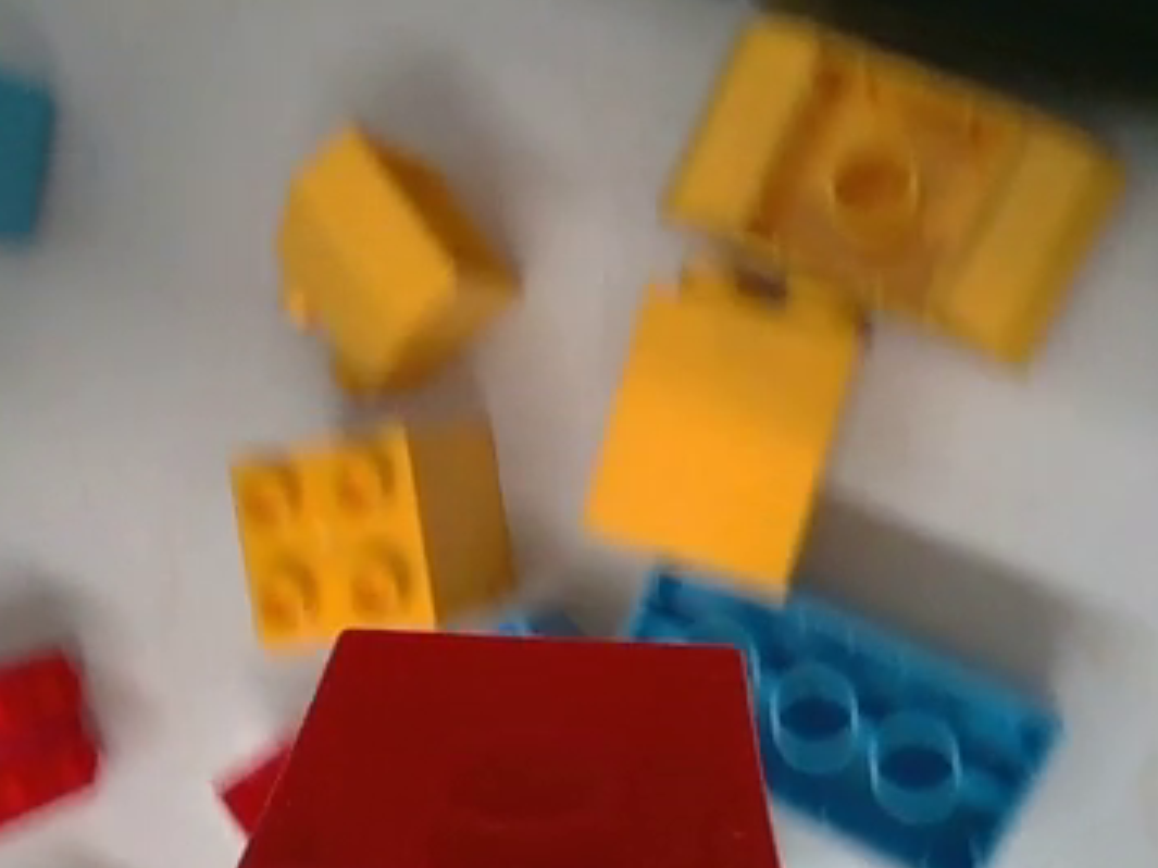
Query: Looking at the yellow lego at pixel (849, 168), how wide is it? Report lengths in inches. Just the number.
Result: 1.3
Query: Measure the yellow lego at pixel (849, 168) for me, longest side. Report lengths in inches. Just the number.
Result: 2.3
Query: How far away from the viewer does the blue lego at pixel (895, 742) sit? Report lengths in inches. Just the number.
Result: 7.5
